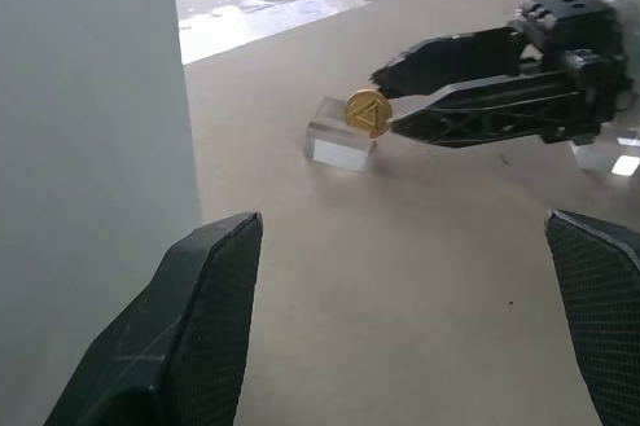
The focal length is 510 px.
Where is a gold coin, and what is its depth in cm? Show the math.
Pixel: (367, 106)
Opposite edges: (348, 101), (387, 120)
Size in pixels = sqrt((387 - 348)**2 + (120 - 101)**2) = 43 px
Physical size ~ 2.1 cm
Depth = focal length * physical size / size in pixels = 510 * 2.1 / 43 = 24.9 cm
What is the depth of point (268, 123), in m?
0.248
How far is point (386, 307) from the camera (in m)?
0.181
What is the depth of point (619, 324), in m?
0.073
